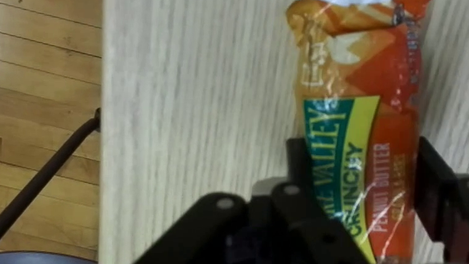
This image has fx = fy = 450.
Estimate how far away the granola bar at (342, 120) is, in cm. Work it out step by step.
True span ≈ 4.0 cm
Endpoints: (298, 117), (418, 126)
Apparent span = √((418 − 298)² + (126 − 117)²) = 120 px
Depth = focal length × true span / apparent span = 450 × 4.0 / 120 = 15.0 cm
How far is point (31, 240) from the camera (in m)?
1.219
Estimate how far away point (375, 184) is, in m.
0.152
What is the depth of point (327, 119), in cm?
14.7
